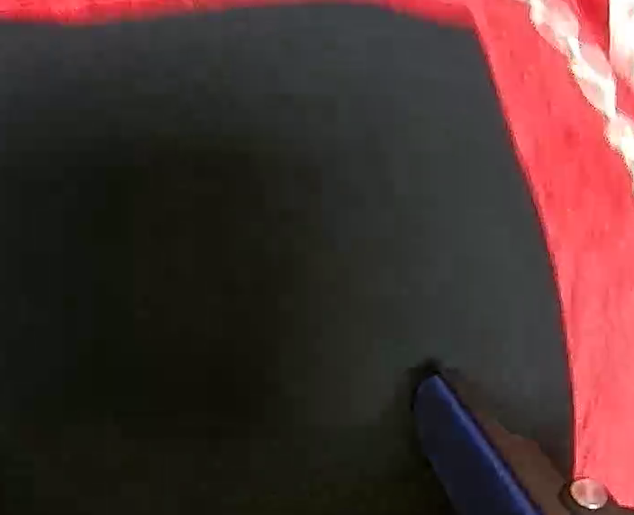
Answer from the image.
more distant of the point at (171,5) / the point at (498,16): point at (498,16)
camera-to-point at (515,49) distance (cm): 24.7
the point at (516,21) depth estimate (cm): 26.3
